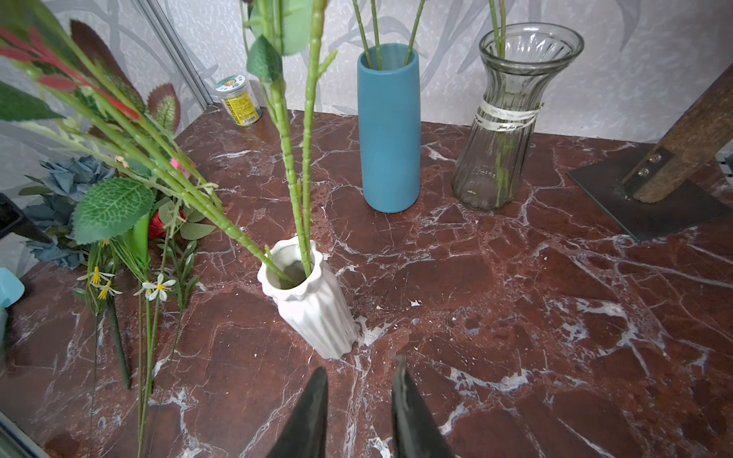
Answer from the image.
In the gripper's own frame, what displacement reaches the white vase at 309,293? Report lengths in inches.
left: 1.5 in / down: 1.7 in / forward: 3.8 in

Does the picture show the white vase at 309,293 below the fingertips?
no

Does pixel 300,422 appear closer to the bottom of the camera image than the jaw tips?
yes

